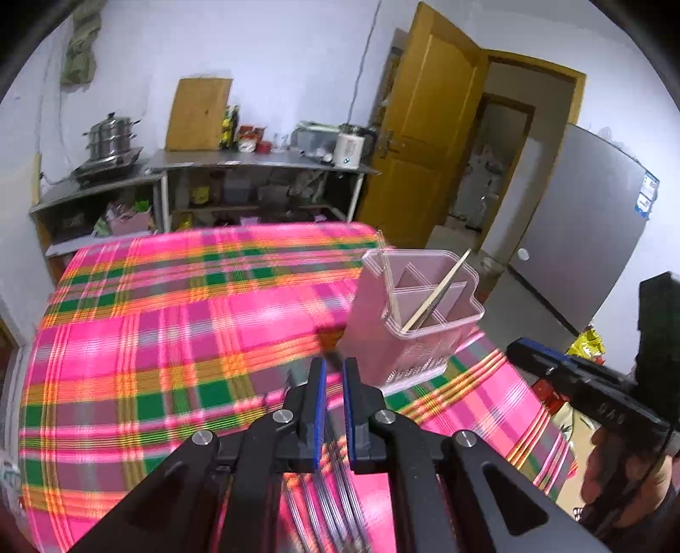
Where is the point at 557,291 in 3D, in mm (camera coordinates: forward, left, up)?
(813, -931, 28)

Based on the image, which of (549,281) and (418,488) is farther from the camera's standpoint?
(549,281)

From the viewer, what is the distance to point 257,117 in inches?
47.83

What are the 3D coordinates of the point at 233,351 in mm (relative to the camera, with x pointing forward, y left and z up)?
(300, 127, -66)

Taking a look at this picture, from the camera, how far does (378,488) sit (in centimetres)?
20.8

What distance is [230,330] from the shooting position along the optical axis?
1.060 feet

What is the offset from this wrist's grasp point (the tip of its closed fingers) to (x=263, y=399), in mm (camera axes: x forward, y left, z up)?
(133, 80, -76)

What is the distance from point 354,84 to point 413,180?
793mm

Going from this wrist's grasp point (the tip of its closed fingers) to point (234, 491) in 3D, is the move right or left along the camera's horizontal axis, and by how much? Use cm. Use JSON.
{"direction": "left", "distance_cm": 2.5}

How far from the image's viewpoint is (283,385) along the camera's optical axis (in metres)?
0.282

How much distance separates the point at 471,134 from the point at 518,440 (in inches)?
137.24

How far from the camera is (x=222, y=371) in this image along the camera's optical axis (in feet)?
0.901

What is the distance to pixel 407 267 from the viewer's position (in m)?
0.314

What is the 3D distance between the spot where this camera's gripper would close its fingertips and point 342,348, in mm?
213

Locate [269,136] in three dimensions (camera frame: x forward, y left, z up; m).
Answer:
(1.330, 0.412, 0.975)

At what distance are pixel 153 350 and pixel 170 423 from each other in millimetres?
103

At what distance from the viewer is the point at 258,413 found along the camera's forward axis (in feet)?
0.814

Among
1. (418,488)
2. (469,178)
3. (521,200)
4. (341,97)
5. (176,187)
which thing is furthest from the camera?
(469,178)

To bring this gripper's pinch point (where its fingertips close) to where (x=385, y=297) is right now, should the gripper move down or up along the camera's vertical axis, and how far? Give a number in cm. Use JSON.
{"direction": "up", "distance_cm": 3.5}

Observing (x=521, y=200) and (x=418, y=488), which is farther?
(x=521, y=200)

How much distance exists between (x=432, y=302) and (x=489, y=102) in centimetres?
366.1

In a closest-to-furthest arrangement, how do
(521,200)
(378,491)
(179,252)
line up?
(378,491), (179,252), (521,200)

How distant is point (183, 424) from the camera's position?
212 millimetres

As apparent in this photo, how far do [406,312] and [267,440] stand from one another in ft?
0.795

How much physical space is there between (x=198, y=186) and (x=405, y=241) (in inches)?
61.06

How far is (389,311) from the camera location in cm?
24.4

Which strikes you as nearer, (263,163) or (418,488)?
(418,488)
